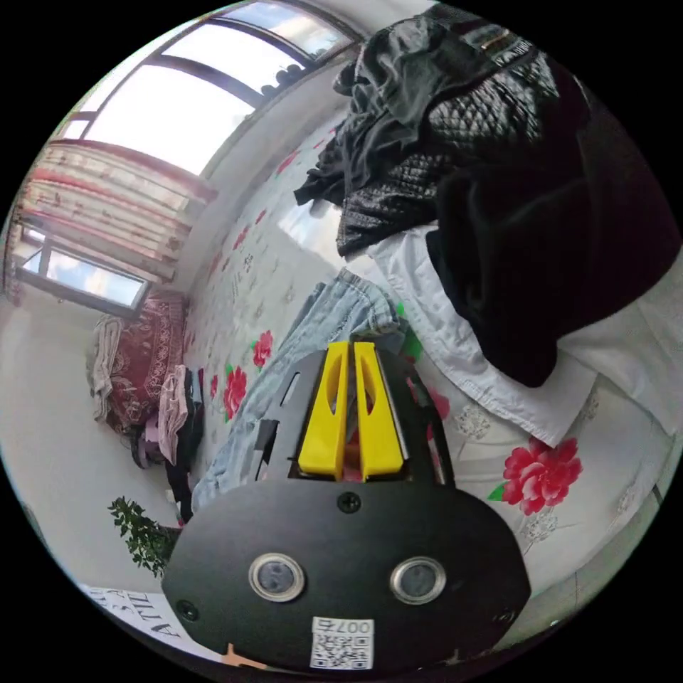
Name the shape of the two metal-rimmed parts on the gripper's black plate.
Round
Would you say the white sheet near (491, 384) lies more than 10 centimetres from where the camera is? (Y/N)
Y
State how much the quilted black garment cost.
Can't tell from the photo
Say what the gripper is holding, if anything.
The gripper doesn't appear to be holding anything.
If I drew a straight line from the spot at pixel (428, 380) to the white sheet near (491, 384), how long would it be?
Going straight from the spot at pixel (428, 380) to the white sheet near (491, 384) covers 7.3 centimetres.
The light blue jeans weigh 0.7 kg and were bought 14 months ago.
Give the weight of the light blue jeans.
The light blue jeans weigh 0.7 kg.
